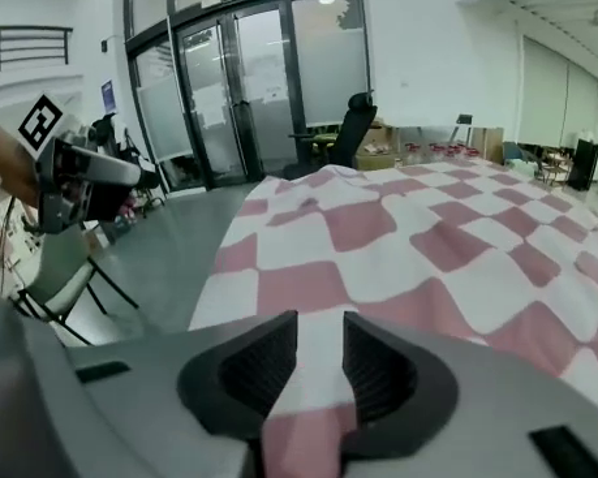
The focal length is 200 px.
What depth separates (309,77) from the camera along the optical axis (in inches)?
77.35

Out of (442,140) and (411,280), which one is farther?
(442,140)

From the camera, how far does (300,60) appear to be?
1.85 metres

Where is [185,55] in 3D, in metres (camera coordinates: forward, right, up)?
(1.820, -1.627, 2.376)

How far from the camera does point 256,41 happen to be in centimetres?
172.9

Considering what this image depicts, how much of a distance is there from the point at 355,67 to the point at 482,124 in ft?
6.23

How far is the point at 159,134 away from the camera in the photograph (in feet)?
8.19

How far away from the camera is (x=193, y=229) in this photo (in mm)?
2006

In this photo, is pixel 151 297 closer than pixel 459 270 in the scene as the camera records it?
No

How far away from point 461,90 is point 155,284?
383.0 centimetres

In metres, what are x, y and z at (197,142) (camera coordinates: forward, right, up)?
(2.517, -1.503, 1.344)

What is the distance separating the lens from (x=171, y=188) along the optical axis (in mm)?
3025

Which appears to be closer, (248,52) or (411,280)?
(411,280)

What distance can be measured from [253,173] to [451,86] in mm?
2908

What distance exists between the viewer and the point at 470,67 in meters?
1.31

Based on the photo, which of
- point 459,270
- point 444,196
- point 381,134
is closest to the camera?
point 459,270

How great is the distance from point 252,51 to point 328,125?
1.40 metres

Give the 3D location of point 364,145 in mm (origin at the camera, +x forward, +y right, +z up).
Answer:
(1801, 659, 963)

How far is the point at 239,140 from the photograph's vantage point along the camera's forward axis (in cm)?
245.6

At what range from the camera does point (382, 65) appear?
1599mm

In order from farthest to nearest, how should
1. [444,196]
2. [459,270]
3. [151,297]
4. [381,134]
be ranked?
[381,134]
[151,297]
[444,196]
[459,270]

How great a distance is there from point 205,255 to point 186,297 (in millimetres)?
420

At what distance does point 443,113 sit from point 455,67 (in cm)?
64.0
